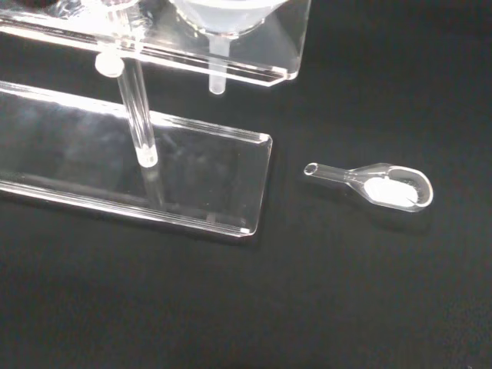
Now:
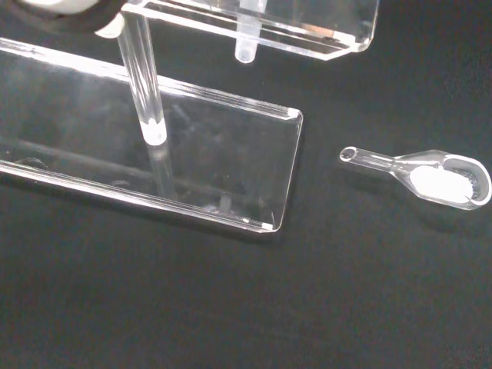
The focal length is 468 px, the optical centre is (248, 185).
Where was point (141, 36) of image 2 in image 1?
[135, 78]
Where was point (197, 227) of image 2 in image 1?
[185, 234]
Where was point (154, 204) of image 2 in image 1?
[148, 215]
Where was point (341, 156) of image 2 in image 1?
[305, 171]
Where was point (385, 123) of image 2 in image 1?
[341, 143]
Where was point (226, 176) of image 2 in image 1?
[208, 191]
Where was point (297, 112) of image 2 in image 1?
[267, 136]
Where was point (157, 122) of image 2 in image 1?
[150, 147]
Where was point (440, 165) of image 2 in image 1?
[386, 175]
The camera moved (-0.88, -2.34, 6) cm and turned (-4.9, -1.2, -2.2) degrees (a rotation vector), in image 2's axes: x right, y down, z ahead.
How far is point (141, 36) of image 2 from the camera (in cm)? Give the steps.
In image 1: (135, 78)
Lens distortion: small
Corrected for the turn = (135, 78) rotated by (4.9, 1.2, 2.2) degrees = (148, 31)
Shift in x = 148 − 141 = 7 px, too small to triangulate
Estimated depth ≈ 22.4 cm
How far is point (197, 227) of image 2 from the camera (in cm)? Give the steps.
In image 1: (185, 234)
Lens distortion: small
Corrected for the turn = (185, 234) rotated by (4.9, 1.2, 2.2) degrees = (194, 191)
Shift in y = 191 − 227 = -36 px
Pixels from centre = 191 − 185 = 6 px
Depth = (focal length × move down − pixels from centre × move ahead) ÷ shift = (468 × (-2.34) − 6 × 6) ÷ (-36) = (-1095.12 − 36) ÷ (-36) = -1131.12 ÷ (-36) = 31.4 cm
